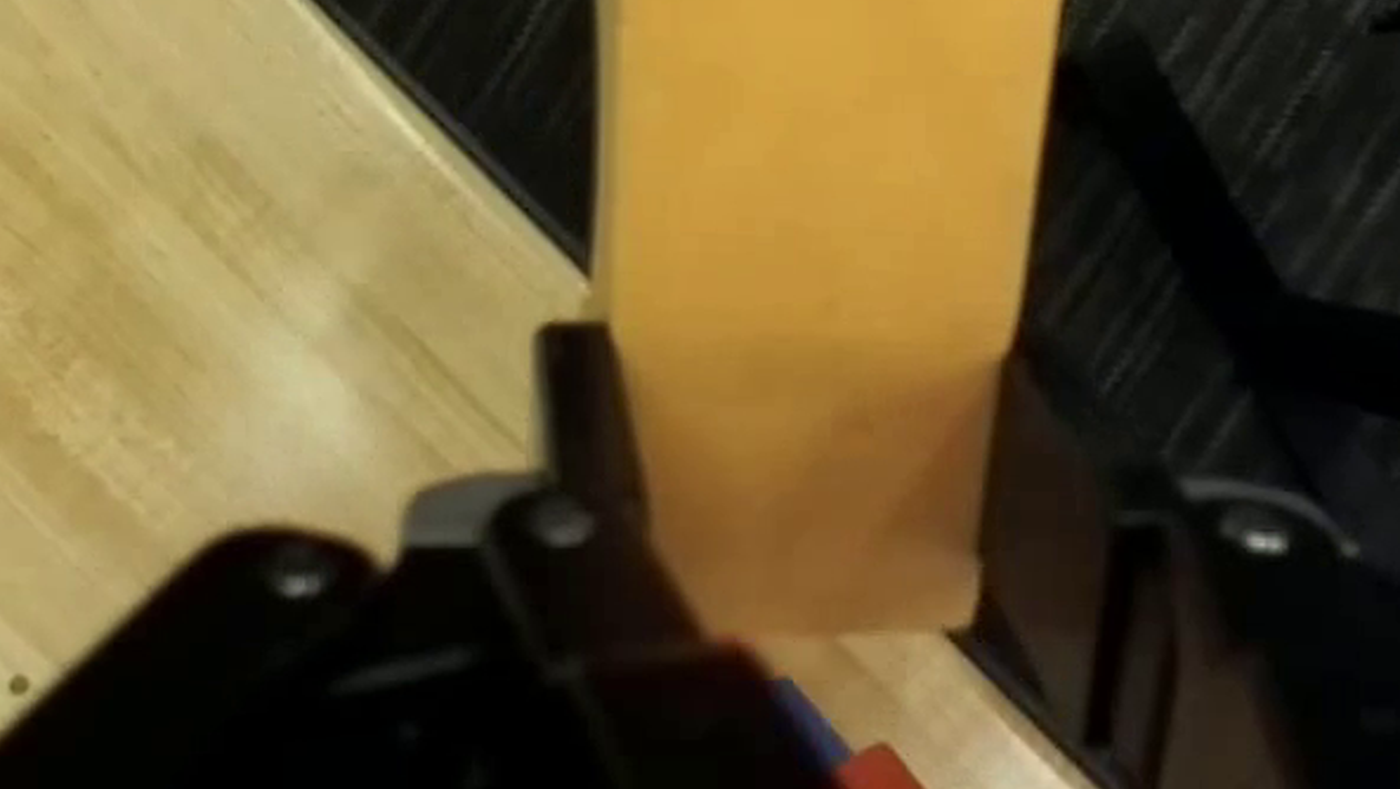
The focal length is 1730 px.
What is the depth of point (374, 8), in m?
1.57
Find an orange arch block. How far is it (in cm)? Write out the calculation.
Pixel: (836, 105)
Opposite edges: (594, 218), (1036, 223)
Apparent size = √((1036 − 594)² + (223 − 218)²) = 442 px
Actual size ≈ 4.0 cm
Depth = focal length × actual size / apparent size = 1730 × 4.0 / 442 = 15.7 cm
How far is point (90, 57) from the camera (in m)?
0.56
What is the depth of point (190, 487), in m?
0.56
